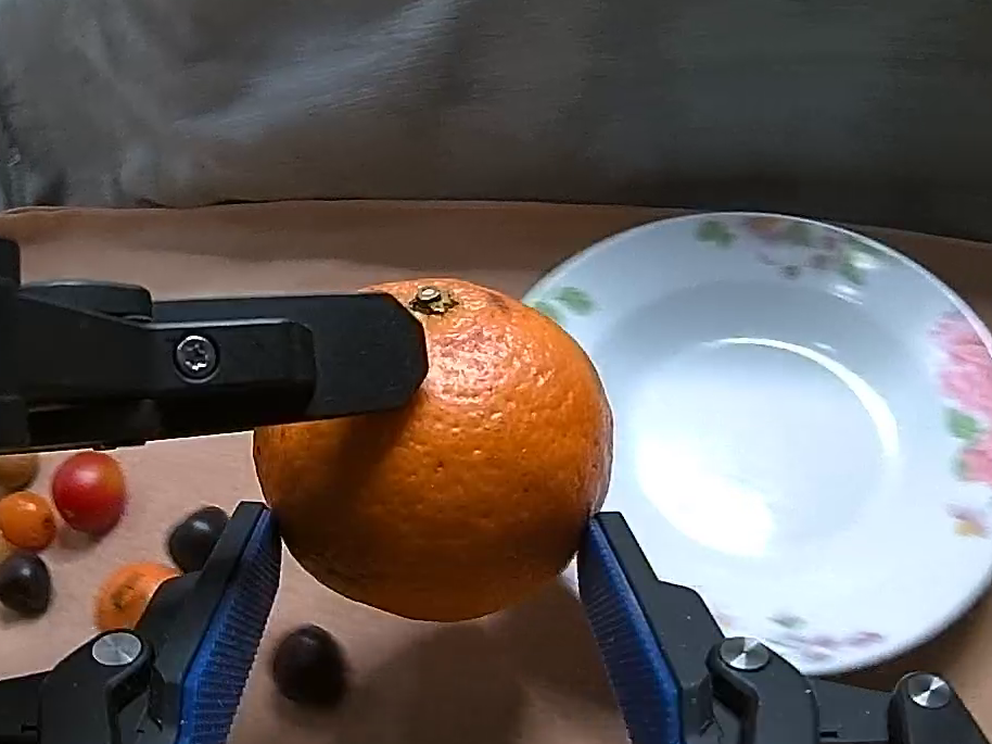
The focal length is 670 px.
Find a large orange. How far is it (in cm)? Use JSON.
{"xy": [445, 505], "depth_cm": 10.1}
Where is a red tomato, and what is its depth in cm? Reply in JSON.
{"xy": [89, 490], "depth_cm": 23.0}
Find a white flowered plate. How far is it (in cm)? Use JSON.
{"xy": [825, 451], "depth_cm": 18.7}
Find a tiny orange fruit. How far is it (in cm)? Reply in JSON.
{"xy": [23, 515], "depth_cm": 23.4}
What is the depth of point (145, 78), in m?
0.317
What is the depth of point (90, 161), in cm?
39.6
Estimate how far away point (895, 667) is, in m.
0.135
